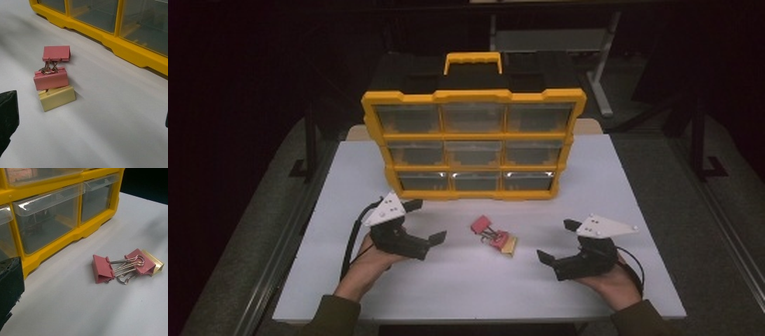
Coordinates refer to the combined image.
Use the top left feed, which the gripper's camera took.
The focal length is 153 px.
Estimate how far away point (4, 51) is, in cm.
28.4
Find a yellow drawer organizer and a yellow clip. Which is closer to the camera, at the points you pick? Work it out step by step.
Yellow drawer organizer: pixel (139, 36), depth ≈ 21.5 cm
Yellow clip: pixel (56, 98), depth ≈ 18.0 cm
Comparison: 18.0 < 21.5
Answer: yellow clip
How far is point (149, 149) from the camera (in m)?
0.145
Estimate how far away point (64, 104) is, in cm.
18.9
